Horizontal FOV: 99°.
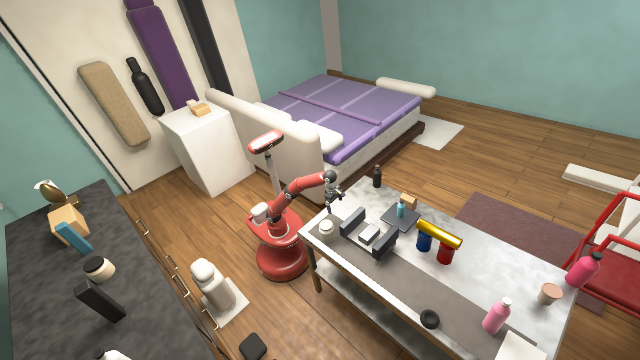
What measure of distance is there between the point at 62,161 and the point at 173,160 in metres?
1.094

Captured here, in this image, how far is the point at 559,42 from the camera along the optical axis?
3.172 metres

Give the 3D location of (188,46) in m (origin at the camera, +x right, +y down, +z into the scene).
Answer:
(-1.575, -1.599, 3.302)

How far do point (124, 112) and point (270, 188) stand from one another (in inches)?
68.44

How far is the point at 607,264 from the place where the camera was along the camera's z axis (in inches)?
59.93

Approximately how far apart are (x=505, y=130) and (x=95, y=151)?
495.2 cm

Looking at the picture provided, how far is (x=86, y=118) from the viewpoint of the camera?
9.488 ft

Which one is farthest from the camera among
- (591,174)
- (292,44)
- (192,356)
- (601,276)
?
(292,44)

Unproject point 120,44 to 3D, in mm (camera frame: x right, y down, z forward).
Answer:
(-2063, -1401, 2852)

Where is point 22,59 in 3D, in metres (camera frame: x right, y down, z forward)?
(-2.636, -1.068, 2.443)

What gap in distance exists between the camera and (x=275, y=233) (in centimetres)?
207.1

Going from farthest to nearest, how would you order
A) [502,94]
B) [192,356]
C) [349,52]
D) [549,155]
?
[349,52] → [502,94] → [549,155] → [192,356]

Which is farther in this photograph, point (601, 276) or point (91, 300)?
point (601, 276)

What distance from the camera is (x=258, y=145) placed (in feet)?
5.753

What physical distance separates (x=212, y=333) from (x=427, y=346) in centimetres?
132.8

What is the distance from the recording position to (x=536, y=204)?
8.573 feet

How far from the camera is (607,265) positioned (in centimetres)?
151.8

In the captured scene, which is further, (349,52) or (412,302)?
(349,52)

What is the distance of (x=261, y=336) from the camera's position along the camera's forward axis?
2.008 metres

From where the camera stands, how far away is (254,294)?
2.264 meters

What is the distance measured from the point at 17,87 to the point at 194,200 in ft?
6.074

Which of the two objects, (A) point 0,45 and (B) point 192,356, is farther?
(A) point 0,45

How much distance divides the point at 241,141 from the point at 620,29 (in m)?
4.114
